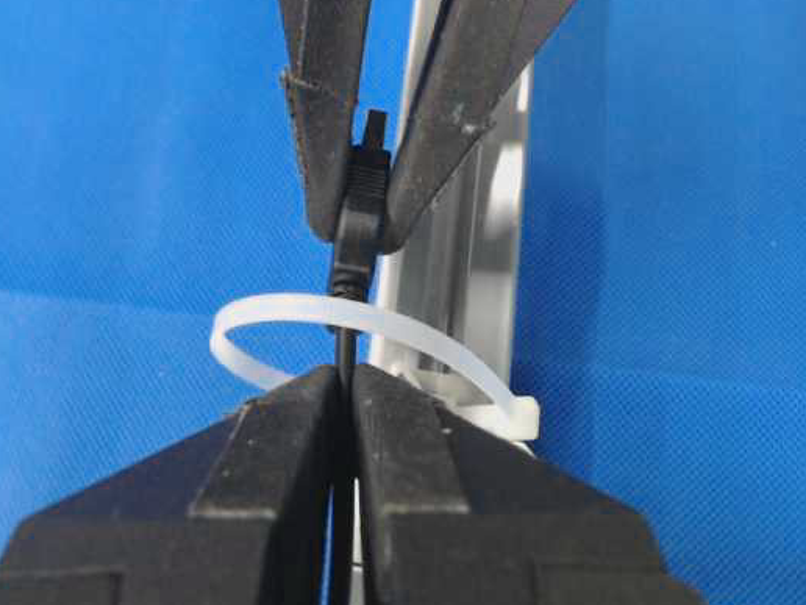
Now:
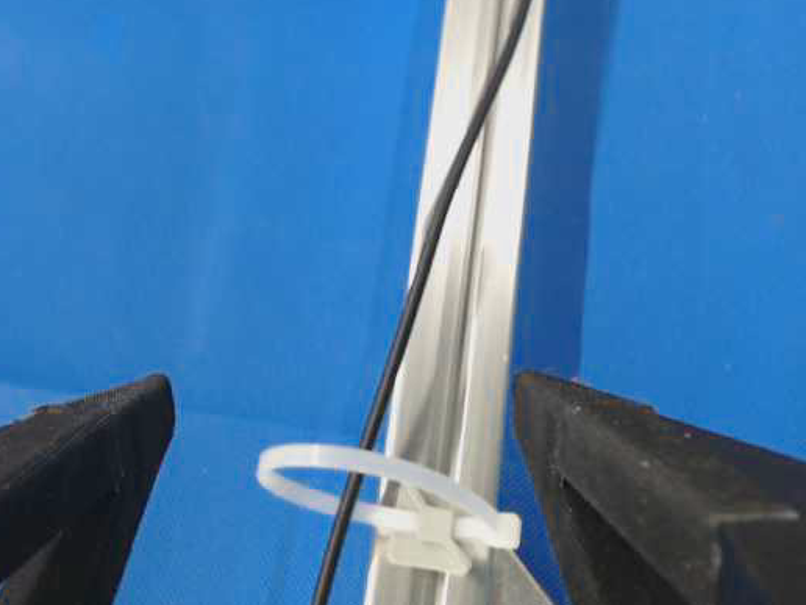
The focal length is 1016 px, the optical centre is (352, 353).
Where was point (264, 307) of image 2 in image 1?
[230, 190]
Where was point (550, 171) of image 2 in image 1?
[559, 33]
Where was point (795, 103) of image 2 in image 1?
out of view
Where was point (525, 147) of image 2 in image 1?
out of view
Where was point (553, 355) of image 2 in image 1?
[569, 237]
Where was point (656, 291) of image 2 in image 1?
[687, 162]
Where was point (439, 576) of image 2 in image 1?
hidden
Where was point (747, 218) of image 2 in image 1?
[788, 79]
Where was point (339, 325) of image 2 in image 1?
hidden
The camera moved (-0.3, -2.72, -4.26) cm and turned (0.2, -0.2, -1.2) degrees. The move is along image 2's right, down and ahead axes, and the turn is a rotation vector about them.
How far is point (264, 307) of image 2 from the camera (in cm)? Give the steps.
In image 1: (230, 190)
Lens distortion: small
Corrected for the turn = (230, 190) rotated by (-0.2, 0.2, 1.2) degrees = (237, 191)
Parallax in y = 191 − 307 = -116 px
Pixels from centre = 191 − 353 = -162 px
Depth = (focal length × move down − pixels from centre × move ahead) ÷ parallax = (1016 × (-2.72) − (-162) × (-4.26)) ÷ (-116) = (-2763.52 − 690.12) ÷ (-116) = -3453.64 ÷ (-116) = 29.8 cm
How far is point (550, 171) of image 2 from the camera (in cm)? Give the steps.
In image 1: (559, 33)
Lens distortion: small
Corrected for the turn = (559, 33) rotated by (-0.2, 0.2, 1.2) degrees = (569, 41)
Parallax in y = 41 − 171 = -130 px
Pixels from centre = 41 − 353 = -312 px
Depth = (focal length × move down − pixels from centre × move ahead) ÷ parallax = (1016 × (-2.72) − (-312) × (-4.26)) ÷ (-130) = (-2763.52 − 1329.12) ÷ (-130) = -4092.64 ÷ (-130) = 31.5 cm
